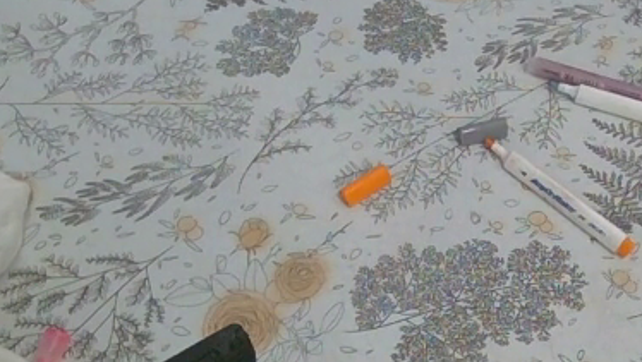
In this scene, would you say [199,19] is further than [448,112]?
Yes

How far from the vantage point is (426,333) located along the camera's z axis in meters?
0.392

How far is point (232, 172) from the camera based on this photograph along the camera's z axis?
461mm

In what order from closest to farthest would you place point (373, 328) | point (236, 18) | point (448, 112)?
point (373, 328) → point (448, 112) → point (236, 18)

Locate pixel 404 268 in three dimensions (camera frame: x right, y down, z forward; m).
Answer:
(0.047, 0.049, 0.414)

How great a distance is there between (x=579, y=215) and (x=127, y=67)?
299 mm

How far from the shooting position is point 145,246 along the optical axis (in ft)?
1.441

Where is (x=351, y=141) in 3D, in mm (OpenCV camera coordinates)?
(20, -24, 465)

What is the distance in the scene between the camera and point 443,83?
48.3 cm

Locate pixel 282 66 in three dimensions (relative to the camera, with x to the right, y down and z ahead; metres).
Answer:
(-0.022, -0.073, 0.501)

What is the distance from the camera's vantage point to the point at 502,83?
47.9cm

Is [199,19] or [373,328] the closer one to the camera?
[373,328]

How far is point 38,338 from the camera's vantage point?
1.363 feet

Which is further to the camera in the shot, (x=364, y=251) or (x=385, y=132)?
(x=385, y=132)

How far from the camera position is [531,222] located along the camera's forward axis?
42.1 centimetres

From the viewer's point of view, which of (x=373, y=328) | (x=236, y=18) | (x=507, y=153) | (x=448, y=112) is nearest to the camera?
(x=373, y=328)

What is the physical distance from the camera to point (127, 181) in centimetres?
46.4

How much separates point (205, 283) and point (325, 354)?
0.259 ft

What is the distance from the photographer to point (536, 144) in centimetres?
45.0

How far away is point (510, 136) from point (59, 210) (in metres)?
0.268

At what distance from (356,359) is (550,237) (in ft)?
0.434

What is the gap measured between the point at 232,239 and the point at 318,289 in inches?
2.29

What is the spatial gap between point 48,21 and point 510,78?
0.304 metres
